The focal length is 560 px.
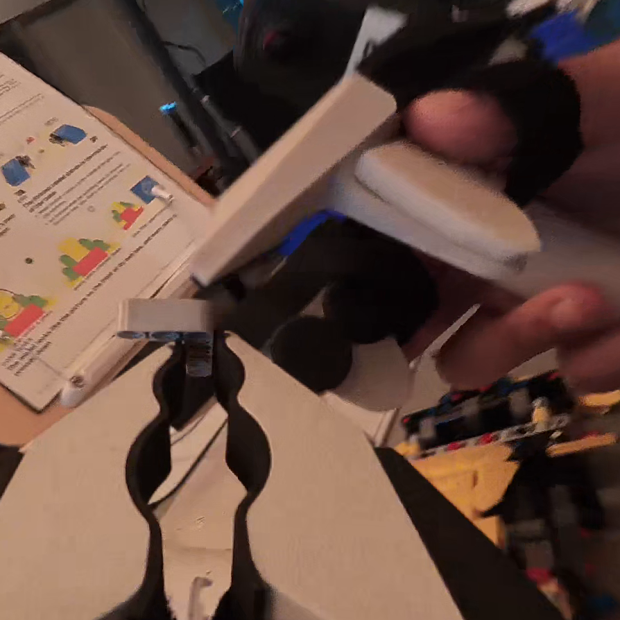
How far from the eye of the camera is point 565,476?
9.69 inches

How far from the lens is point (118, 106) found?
4864mm

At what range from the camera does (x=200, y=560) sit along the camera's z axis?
303mm

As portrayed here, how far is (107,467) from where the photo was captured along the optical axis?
0.273ft

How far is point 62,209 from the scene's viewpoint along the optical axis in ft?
1.676

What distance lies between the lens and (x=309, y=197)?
0.126m

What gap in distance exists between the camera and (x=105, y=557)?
0.067 m

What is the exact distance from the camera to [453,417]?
0.315 metres

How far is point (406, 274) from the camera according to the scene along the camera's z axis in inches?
7.63
